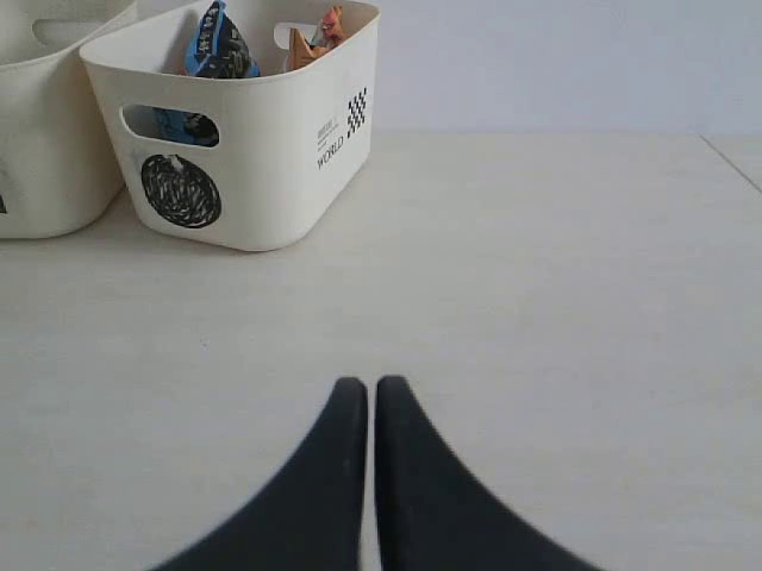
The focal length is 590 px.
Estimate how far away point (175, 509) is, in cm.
29.0
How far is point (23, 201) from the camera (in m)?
0.453
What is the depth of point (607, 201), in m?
0.538
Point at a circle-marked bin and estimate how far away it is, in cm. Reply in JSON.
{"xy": [253, 193], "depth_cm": 42.9}
